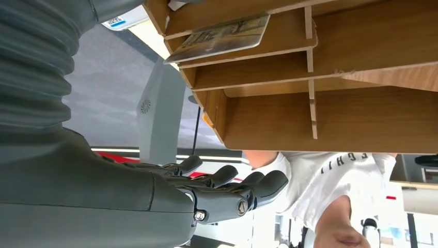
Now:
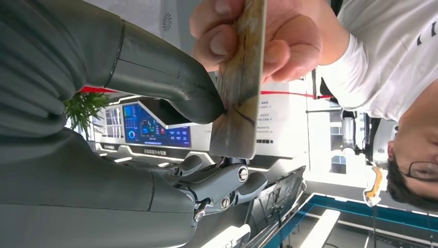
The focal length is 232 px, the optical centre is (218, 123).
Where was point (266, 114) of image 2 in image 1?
hidden
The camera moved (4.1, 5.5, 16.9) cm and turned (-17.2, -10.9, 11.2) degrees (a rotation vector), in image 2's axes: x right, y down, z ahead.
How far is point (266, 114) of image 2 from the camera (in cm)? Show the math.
In image 1: hidden, so can't triangulate
Depth: about 375.9 cm
